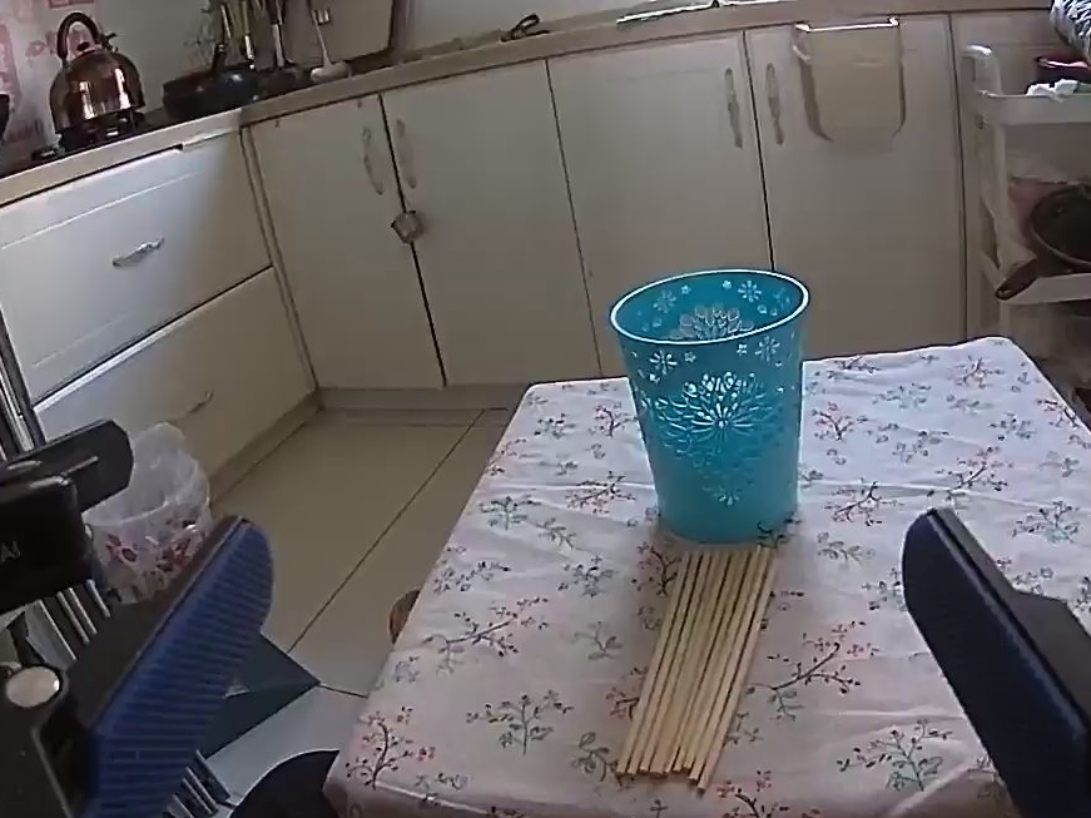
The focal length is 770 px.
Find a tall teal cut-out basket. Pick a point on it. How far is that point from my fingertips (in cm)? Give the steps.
Where the fingertips would meet: at (593, 520), depth ≈ 12.9 cm
Tall teal cut-out basket: at (749, 387), depth ≈ 45.8 cm
Ahead = object depth - fingertip depth = 45.8 - 12.9 = 32.9 cm
Right of the fingertips ≈ 9.7 cm
Down from the fingertips ≈ 1.2 cm
Total distance = √(ahead² + right² + down²) = √(32.9² + 9.7² + 1.2²) = 34.3 cm
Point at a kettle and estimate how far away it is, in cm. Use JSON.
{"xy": [95, 93], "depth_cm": 141.5}
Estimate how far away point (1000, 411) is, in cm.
57.8
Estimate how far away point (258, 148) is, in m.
1.609
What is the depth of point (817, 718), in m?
0.341
